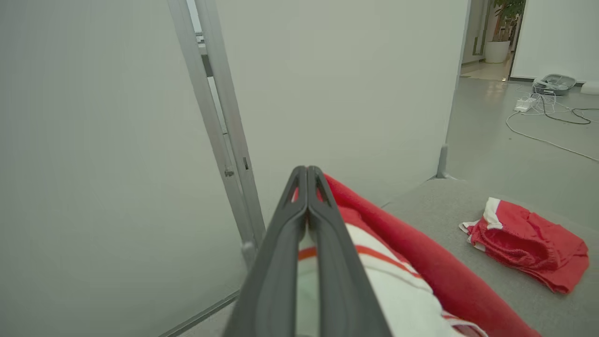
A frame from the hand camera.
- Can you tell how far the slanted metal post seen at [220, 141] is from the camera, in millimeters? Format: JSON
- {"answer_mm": 533}
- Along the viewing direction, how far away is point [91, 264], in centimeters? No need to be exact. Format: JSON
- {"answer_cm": 47}
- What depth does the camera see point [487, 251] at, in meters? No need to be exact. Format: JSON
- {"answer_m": 0.41}
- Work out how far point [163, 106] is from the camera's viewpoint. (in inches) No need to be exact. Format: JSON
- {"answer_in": 18}
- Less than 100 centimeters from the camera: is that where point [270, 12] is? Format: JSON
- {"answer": true}
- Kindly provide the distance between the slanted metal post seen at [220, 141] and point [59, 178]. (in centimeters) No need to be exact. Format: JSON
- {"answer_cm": 30}
